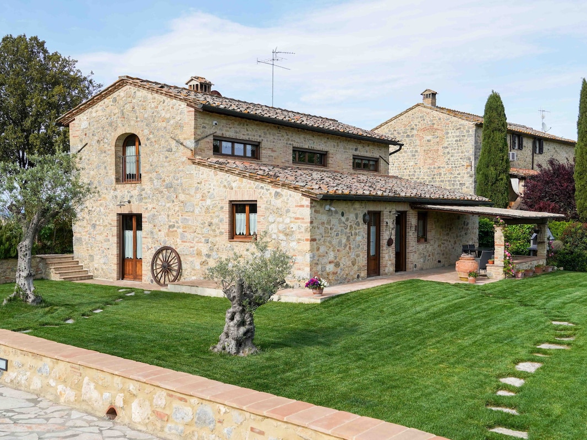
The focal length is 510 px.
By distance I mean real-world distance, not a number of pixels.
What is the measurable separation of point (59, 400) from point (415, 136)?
84.6 ft

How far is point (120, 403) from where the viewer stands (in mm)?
5382

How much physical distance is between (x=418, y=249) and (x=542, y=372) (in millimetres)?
10878

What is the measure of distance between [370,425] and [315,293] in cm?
807

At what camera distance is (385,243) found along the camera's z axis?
1602 centimetres

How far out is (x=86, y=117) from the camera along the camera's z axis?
58.9ft

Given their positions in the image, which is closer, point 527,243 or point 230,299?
point 230,299

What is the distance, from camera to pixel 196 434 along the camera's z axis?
480 centimetres

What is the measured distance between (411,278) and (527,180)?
45.9 feet

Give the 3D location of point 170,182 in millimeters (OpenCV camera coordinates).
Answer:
(-3765, -1152, 15662)

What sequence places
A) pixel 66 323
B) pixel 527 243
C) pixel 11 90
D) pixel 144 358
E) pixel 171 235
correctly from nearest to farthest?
pixel 144 358
pixel 66 323
pixel 171 235
pixel 527 243
pixel 11 90

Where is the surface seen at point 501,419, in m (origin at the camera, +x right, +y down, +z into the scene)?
(2.17, 2.09, 5.40)

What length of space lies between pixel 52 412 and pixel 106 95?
13.7 m

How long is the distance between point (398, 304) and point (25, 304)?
8520 mm

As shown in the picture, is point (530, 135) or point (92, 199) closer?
point (92, 199)

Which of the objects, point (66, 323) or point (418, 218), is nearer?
point (66, 323)

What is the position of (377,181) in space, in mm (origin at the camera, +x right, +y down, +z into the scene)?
(2980, -1355, 18260)

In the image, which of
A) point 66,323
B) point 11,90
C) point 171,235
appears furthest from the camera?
point 11,90

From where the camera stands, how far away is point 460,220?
66.7ft

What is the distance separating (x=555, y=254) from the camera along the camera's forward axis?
20516 mm

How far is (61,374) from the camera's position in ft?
19.4

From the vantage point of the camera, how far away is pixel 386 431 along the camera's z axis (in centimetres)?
401

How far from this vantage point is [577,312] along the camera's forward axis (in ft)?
36.9
